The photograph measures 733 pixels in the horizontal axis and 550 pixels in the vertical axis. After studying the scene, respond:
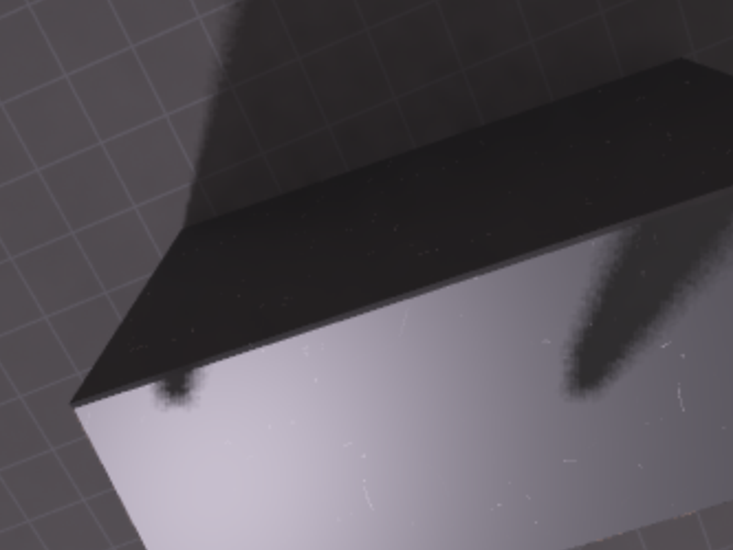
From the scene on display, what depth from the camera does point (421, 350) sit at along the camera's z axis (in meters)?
0.146

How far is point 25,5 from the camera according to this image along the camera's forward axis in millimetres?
223

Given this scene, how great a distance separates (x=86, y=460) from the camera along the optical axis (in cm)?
26.6

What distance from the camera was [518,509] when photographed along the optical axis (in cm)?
15.7

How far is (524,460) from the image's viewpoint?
0.503 feet

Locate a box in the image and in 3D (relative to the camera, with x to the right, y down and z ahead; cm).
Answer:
(511,350), at (2.3, 1.2, 14.6)

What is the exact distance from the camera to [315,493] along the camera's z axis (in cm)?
15.5

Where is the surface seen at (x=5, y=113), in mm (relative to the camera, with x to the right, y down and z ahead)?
(-91, -41, 232)

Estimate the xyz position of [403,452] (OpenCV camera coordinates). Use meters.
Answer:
(0.006, 0.030, 0.153)

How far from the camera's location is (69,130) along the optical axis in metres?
0.233

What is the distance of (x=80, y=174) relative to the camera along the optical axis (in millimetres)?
237
